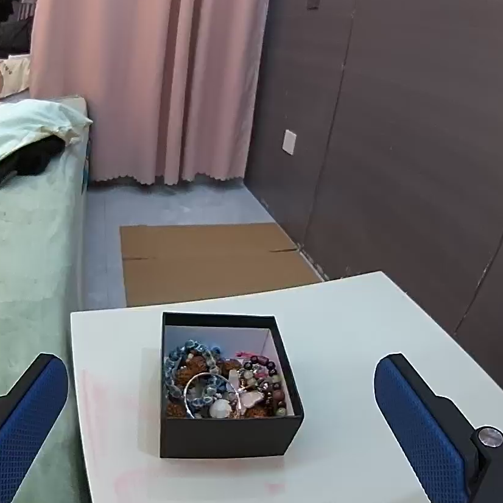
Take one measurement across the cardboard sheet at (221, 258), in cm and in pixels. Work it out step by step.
Physical span ≈ 66.1 cm
Edge pixels: (123, 266), (298, 252)
Apparent span = √((298 - 123)² + (266 - 252)²) = 176 px
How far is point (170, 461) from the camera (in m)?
0.257
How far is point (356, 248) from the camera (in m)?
1.114
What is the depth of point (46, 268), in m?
0.457
